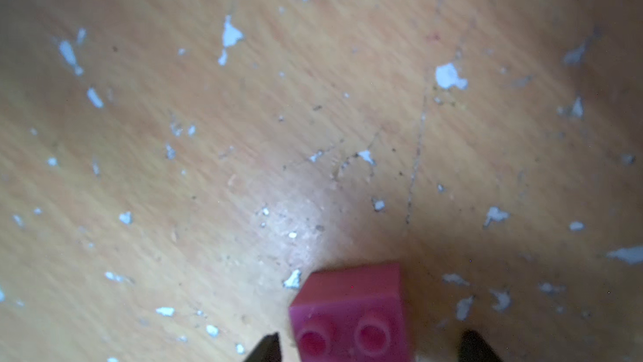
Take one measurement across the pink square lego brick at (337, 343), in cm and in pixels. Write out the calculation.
Actual span ≈ 2.9 cm
Endpoints: (298, 349), (407, 334)
Span in pixels = √((407 - 298)² + (349 - 334)²) = 110 px
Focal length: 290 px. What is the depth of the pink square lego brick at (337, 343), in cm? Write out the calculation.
Depth = focal length × actual span / span in pixels = 290 × 2.9 / 110 = 7.6 cm
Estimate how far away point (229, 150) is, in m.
0.098
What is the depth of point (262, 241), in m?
0.101
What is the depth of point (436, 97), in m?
0.087
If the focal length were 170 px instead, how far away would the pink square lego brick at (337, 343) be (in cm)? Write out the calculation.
Depth = focal length × actual span / span in pixels = 170 × 2.9 / 110 = 4.5 cm
